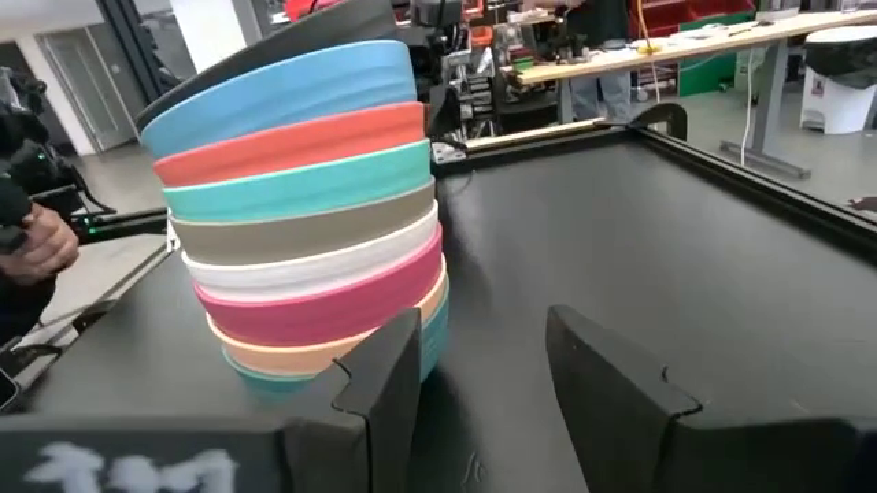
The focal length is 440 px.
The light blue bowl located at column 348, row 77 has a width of 2.3 cm.
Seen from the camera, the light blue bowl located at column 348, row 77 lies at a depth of 18.5 cm.
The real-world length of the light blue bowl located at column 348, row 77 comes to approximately 11.9 cm.
